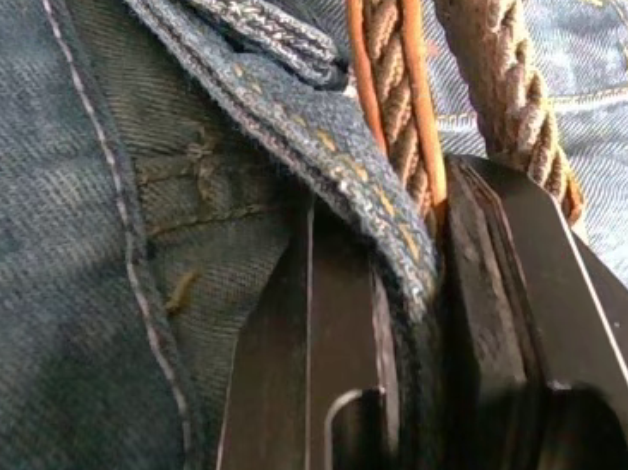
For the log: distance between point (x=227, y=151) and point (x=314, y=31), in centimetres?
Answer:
2.4cm
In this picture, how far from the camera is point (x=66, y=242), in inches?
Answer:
3.3in
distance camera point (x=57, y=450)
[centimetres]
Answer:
7.8cm
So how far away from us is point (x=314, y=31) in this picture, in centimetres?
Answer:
8.1cm
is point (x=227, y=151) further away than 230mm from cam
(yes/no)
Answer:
No
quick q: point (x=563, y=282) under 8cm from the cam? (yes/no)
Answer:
Yes
